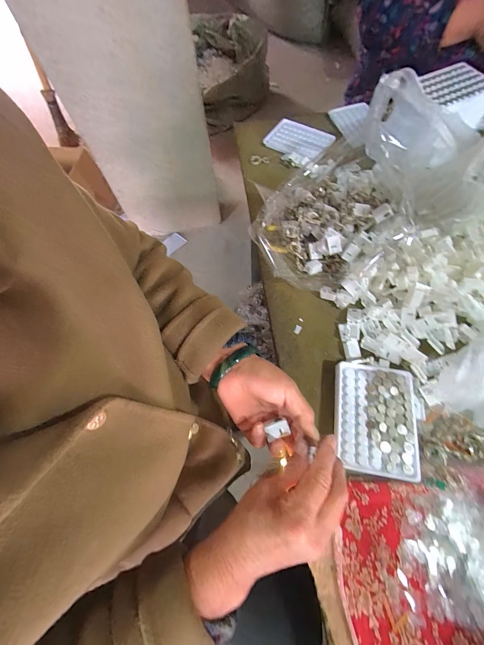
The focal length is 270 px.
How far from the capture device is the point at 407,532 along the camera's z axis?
290 mm

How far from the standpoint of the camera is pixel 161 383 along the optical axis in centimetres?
24.2

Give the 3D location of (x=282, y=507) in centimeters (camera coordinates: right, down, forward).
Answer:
(3.4, 15.6, 22.3)

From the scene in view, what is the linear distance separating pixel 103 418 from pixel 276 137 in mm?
624

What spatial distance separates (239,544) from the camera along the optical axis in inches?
8.92

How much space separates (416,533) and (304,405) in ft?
0.63

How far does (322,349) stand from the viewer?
39.7cm

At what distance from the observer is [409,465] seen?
31.0 centimetres

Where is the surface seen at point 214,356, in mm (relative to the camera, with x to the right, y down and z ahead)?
(-30, 38, 292)

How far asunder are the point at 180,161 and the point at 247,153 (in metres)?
0.56

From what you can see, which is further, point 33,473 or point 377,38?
point 377,38

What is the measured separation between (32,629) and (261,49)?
72.44 inches

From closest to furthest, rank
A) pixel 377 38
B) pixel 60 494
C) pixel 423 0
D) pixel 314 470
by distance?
1. pixel 60 494
2. pixel 314 470
3. pixel 423 0
4. pixel 377 38

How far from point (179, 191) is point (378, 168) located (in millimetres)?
854

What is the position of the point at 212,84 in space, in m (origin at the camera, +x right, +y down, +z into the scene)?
(-0.166, -1.352, 1.509)

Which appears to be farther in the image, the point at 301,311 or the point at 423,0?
the point at 423,0

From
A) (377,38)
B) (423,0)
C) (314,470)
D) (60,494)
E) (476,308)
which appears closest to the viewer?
(60,494)

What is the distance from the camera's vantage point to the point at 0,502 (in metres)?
0.11

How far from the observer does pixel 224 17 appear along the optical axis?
1254mm

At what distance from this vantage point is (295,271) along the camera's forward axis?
43.3 centimetres

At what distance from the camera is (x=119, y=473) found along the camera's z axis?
0.20 metres

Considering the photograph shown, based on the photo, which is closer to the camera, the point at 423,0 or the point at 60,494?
the point at 60,494

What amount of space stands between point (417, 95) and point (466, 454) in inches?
20.26
